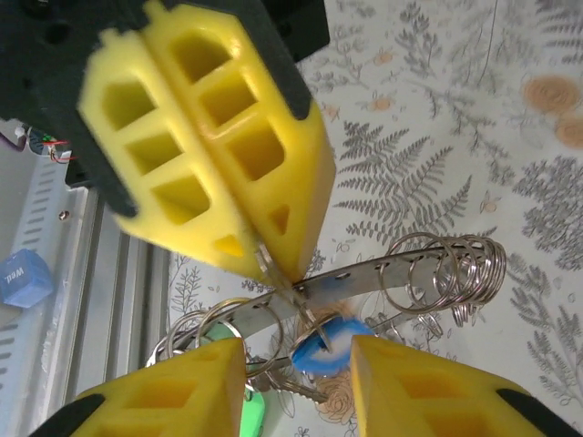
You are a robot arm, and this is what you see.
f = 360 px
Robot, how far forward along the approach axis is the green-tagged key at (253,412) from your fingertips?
To be level with the green-tagged key at (253,412), the gripper must still advance 7.0 centimeters.

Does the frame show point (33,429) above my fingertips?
No.

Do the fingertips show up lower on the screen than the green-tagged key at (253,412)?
No.

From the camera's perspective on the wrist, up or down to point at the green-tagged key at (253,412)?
In image space, the end effector points at the green-tagged key at (253,412) after moving down.

